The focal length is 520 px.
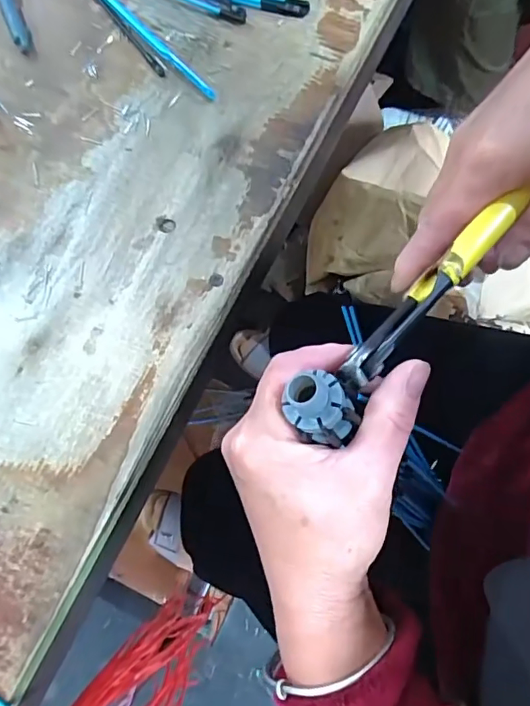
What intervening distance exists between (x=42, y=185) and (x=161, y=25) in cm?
15.0

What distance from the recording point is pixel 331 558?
0.201 m

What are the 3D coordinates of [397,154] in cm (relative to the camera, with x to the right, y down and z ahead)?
(19.2, -28.6, 73.8)

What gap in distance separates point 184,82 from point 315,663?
0.357m

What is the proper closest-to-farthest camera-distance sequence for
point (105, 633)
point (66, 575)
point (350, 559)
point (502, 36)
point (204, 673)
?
point (350, 559) → point (66, 575) → point (502, 36) → point (105, 633) → point (204, 673)

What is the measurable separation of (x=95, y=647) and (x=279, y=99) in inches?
31.00

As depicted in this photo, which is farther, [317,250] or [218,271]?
[317,250]

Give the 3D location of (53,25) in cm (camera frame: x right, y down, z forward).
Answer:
(-15.3, -24.0, 39.9)

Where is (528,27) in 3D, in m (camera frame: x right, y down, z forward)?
(0.365, -0.449, 0.696)

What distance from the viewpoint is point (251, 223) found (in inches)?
12.85

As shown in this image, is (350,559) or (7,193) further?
(7,193)

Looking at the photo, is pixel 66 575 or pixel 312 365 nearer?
pixel 312 365

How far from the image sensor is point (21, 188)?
351mm

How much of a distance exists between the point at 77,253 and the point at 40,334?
0.056 m

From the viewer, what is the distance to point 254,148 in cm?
34.1

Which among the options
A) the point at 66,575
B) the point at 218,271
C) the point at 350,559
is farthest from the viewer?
the point at 218,271

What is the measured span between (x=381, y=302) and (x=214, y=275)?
0.407 meters

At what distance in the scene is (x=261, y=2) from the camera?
37.6 centimetres

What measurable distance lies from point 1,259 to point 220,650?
0.916 meters

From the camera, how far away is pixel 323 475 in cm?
20.0

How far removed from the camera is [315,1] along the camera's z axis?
377 millimetres

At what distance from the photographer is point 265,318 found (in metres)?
1.120

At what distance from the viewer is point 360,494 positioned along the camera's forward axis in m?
0.199
